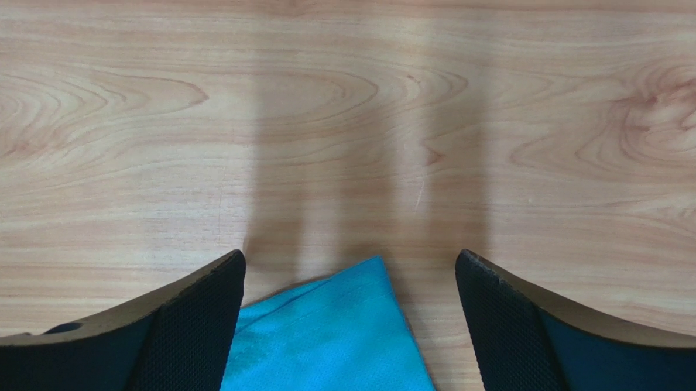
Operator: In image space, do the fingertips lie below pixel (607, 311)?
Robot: No.
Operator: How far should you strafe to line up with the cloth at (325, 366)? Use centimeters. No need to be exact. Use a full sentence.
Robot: Taken left-right from the claw, the cloth is located 1 centimeter to the left.
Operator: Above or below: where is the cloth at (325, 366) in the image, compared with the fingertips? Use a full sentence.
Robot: The cloth at (325, 366) appears below the fingertips in the image.
